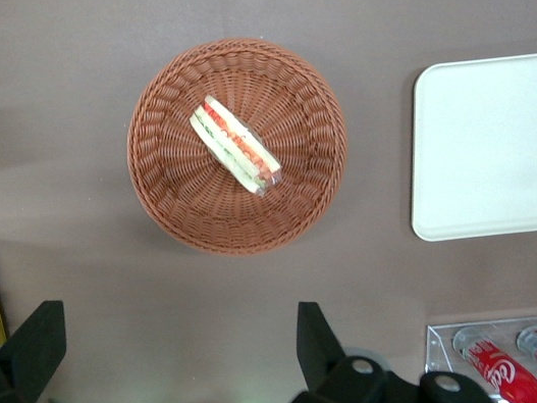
**With only a small cloth at hand, which would be easier to cover completely, the round reddish-brown wicker basket at (180, 196) or the sandwich?
Options: the sandwich | the round reddish-brown wicker basket**
the sandwich

**In which direction, right or left, would the round reddish-brown wicker basket at (180, 196) travel across the frame if it were brought toward the middle?
Options: right | left**
right

**Suppose the sandwich and the round reddish-brown wicker basket at (180, 196) traded containers that were each made to measure. Which would end up with spare room, the round reddish-brown wicker basket at (180, 196) or the sandwich?
Options: the round reddish-brown wicker basket | the sandwich**
the sandwich

